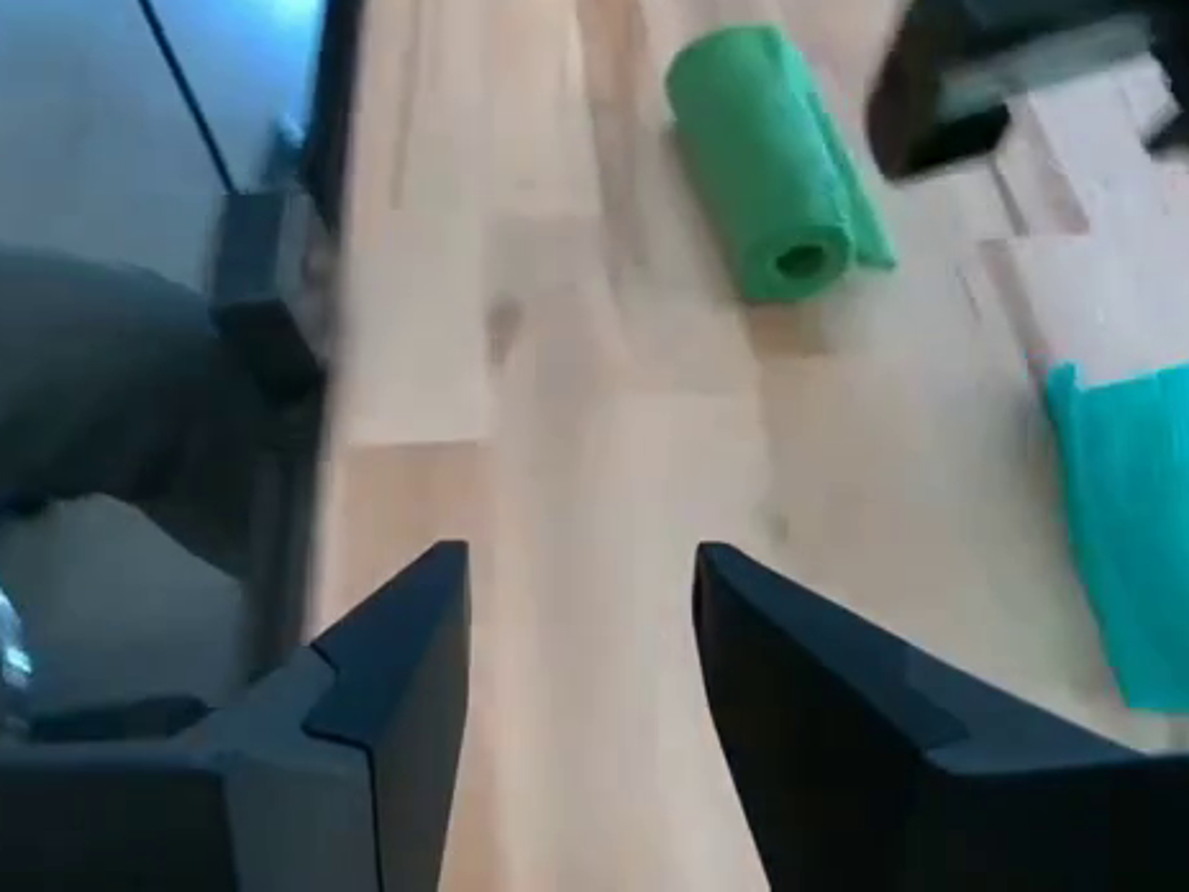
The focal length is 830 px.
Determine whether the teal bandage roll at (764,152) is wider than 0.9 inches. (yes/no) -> yes
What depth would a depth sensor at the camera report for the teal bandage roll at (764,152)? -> about 10.8 inches
